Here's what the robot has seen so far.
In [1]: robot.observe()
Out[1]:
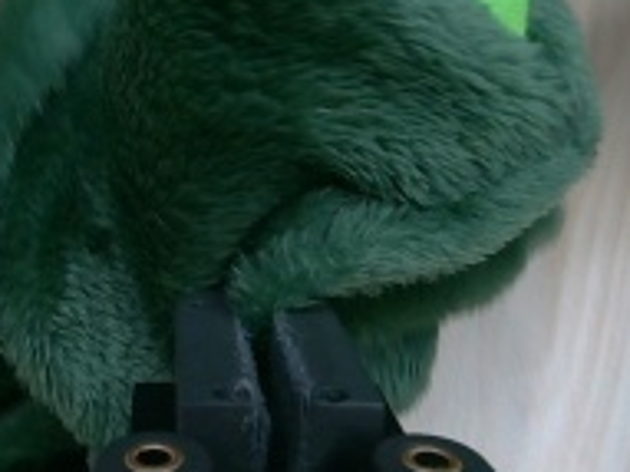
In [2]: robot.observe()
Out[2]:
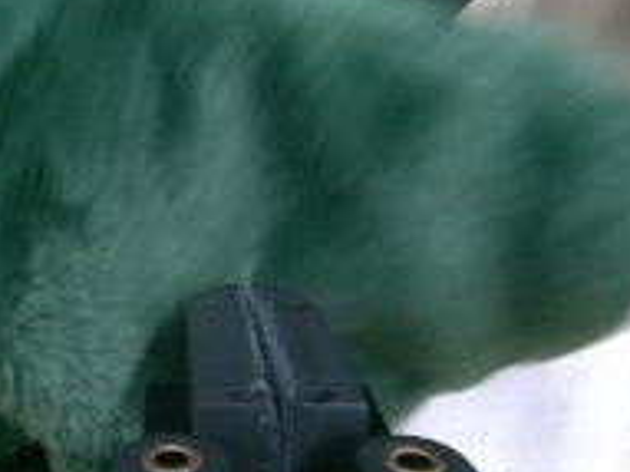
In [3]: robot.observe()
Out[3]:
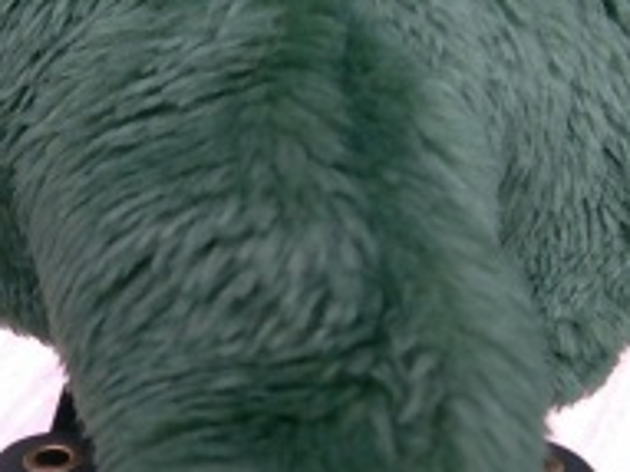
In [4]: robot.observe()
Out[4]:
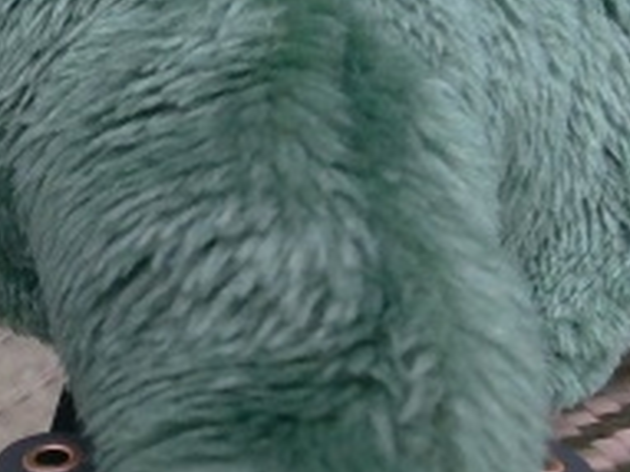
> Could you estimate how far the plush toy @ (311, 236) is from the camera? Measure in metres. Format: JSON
{"estimate_m": 0.063}
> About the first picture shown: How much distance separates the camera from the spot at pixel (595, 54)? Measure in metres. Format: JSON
{"estimate_m": 0.271}
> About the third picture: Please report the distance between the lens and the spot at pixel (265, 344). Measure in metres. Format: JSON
{"estimate_m": 0.061}
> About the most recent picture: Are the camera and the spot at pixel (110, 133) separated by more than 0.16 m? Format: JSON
{"estimate": false}
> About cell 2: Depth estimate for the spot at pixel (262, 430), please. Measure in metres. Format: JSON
{"estimate_m": 0.078}
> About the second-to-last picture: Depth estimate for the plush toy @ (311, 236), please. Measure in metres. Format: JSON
{"estimate_m": 0.062}
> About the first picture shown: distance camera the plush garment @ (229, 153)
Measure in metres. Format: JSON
{"estimate_m": 0.096}
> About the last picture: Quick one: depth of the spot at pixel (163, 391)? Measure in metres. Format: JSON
{"estimate_m": 0.062}
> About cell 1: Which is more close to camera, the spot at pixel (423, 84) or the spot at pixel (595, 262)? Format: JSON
{"estimate": "spot at pixel (423, 84)"}
